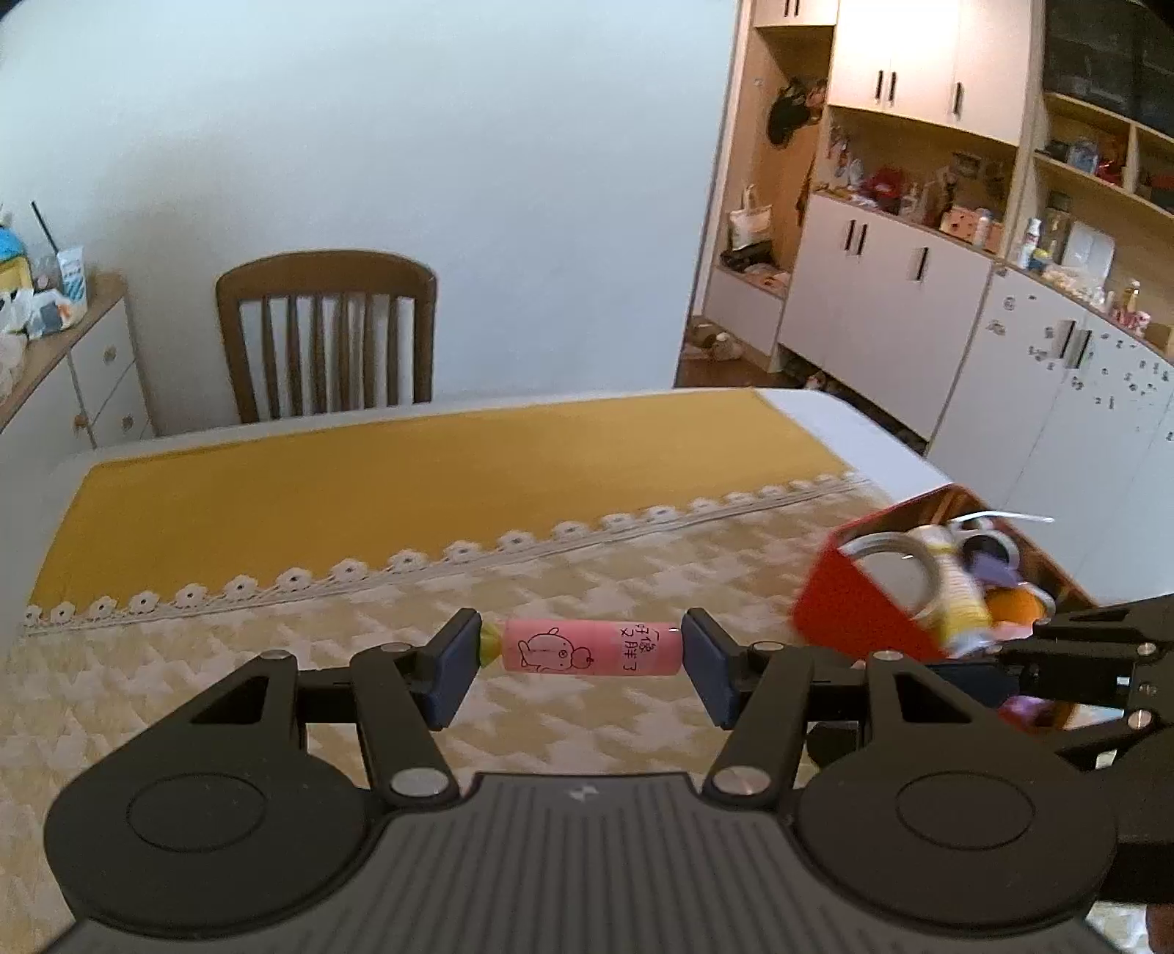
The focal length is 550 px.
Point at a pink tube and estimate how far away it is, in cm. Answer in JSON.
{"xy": [577, 647], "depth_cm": 14.8}
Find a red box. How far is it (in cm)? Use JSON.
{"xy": [841, 610], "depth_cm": 27.9}
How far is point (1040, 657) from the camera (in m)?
0.127
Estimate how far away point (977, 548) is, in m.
0.289
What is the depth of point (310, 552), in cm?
31.3
